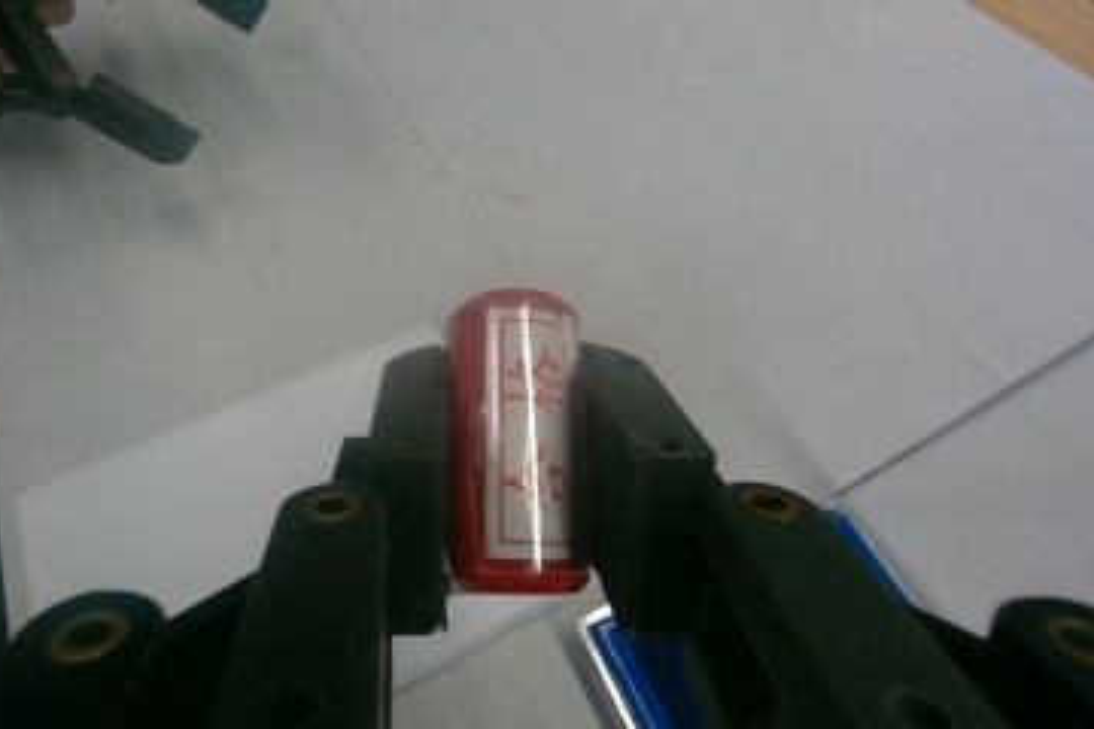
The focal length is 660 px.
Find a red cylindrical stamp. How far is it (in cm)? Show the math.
Location: (518, 523)
Opposite edges: (516, 290), (516, 590)
Size in pixels = 590 - 290 = 300 px
Physical size: about 4.3 cm
Depth = focal length * physical size / size in pixels = 660 * 4.3 / 300 = 9.5 cm
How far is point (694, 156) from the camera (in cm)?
29.1
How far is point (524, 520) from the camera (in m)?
0.087
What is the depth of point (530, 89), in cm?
31.7
